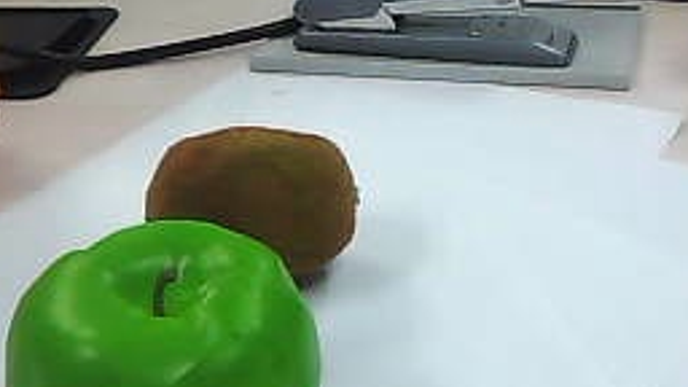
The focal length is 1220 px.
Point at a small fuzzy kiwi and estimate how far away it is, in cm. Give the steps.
Pixel: (253, 200)
Edges: (167, 148), (352, 228)
Apparent span = sqrt((352 - 167)**2 + (228 - 148)**2) = 202 px
Actual span ~ 6.7 cm
Distance = focal length * actual span / apparent span = 1220 * 6.7 / 202 = 40.5 cm
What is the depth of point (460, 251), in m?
0.435
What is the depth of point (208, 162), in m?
0.396
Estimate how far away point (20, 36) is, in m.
0.632
